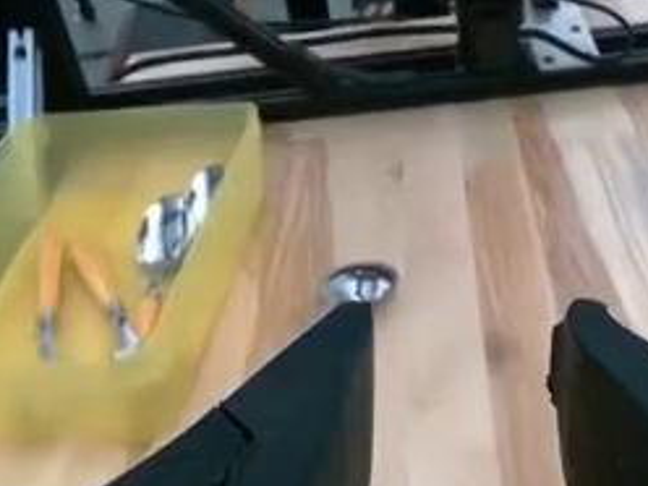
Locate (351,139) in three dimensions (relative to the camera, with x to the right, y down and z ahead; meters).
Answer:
(0.023, -0.083, 0.676)

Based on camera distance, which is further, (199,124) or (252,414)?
(199,124)

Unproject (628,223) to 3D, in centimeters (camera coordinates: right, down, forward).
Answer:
(19.5, -1.3, 53.1)

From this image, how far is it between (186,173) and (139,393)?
0.790 feet

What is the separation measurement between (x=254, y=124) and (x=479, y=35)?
20.7cm

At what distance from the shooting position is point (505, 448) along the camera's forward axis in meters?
0.412

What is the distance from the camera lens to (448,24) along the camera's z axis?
0.785 metres

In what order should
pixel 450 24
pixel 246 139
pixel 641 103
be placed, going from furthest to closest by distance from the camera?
pixel 450 24 > pixel 641 103 > pixel 246 139

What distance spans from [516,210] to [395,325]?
13.1 cm

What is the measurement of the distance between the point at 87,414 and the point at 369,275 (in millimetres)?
180

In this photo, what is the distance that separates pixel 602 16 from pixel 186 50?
393 mm

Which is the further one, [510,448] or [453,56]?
[453,56]

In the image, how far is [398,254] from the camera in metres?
0.547

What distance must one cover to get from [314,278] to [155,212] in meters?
0.126

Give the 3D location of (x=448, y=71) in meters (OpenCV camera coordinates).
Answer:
(0.104, -0.143, 0.698)

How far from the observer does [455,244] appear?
544 mm

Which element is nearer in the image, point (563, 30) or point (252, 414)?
point (252, 414)

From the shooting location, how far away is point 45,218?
2.106ft

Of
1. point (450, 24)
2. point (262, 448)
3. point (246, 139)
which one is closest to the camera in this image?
point (262, 448)

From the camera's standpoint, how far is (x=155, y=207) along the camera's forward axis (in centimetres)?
59.1

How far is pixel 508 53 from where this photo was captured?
0.677 metres

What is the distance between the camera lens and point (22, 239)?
0.619 meters

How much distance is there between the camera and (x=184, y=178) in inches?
25.04
